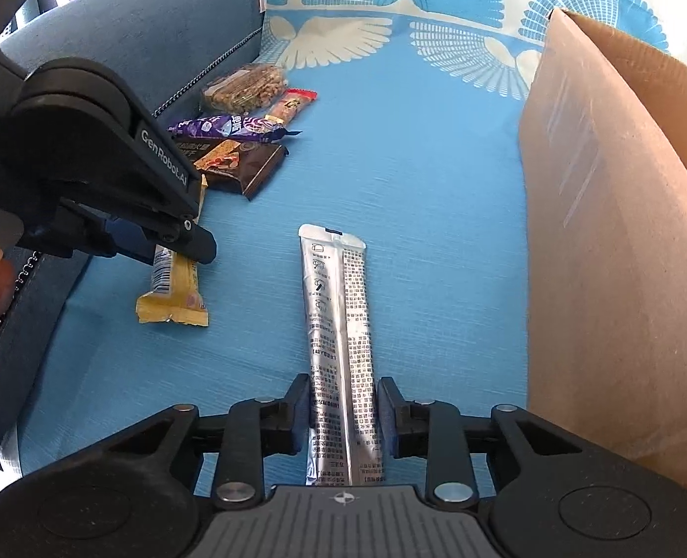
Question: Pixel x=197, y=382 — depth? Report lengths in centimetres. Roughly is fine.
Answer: 17cm

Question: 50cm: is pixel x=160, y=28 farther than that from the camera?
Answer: no

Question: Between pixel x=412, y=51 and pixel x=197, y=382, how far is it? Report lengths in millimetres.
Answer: 451mm

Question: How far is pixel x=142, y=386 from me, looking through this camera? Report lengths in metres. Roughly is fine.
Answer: 0.17m

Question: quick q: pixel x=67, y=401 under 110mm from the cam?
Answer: no

